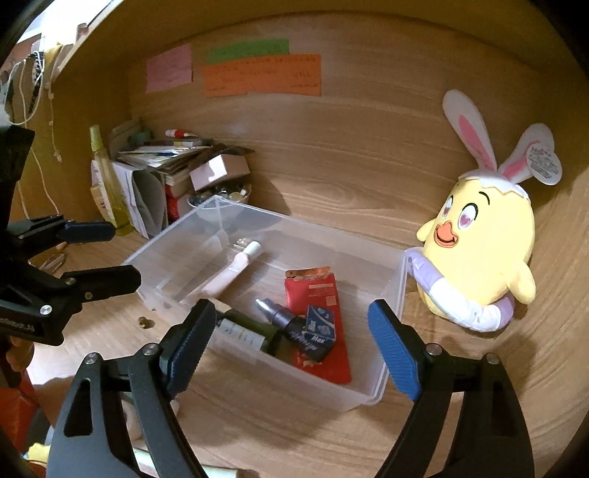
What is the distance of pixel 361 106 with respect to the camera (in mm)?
253

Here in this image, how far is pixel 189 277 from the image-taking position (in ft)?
0.916

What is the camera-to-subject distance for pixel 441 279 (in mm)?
179

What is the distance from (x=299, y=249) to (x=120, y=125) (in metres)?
0.453

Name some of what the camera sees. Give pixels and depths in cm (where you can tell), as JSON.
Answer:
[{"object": "clear plastic bin", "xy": [331, 382]}, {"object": "white bottle", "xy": [235, 267], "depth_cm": 27.6}, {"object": "dark green bottle", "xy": [250, 331], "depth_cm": 17.9}, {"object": "red packet", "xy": [316, 294], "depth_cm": 23.4}, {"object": "yellow plush chick", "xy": [482, 250], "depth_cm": 15.6}, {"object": "grey spray bottle", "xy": [274, 313], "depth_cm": 21.2}]

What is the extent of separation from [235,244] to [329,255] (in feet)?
0.480

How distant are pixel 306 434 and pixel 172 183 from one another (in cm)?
37.6

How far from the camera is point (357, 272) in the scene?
26.3cm

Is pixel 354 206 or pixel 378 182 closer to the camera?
pixel 378 182

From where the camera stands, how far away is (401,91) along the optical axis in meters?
0.217

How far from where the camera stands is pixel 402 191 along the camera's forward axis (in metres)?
0.298

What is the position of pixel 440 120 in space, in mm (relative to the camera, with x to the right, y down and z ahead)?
(197, -163, 215)

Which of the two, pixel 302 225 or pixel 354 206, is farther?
pixel 354 206

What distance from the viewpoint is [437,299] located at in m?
0.176

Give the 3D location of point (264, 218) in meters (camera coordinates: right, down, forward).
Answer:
(-0.032, -0.032, 0.277)

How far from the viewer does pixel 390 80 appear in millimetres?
214

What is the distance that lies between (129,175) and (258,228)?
8.64 inches

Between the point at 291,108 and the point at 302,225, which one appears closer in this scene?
the point at 302,225
